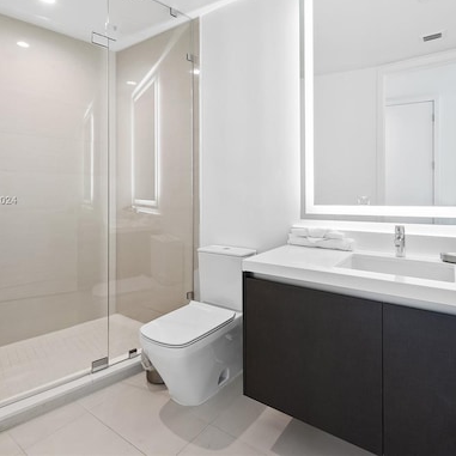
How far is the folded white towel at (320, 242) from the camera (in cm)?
174.1
